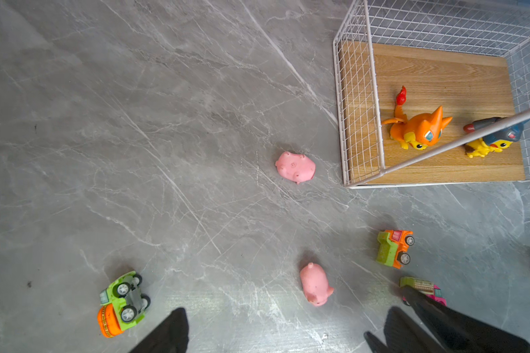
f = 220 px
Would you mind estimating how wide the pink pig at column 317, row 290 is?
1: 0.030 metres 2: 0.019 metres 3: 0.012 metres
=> 1: 0.030 metres
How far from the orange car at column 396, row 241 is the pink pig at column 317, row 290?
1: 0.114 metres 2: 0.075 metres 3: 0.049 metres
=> 1: 0.114 metres
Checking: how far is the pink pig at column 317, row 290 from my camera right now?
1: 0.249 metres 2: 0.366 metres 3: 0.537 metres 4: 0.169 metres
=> 1: 0.249 metres
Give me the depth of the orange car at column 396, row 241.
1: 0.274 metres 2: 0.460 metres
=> 1: 0.274 metres
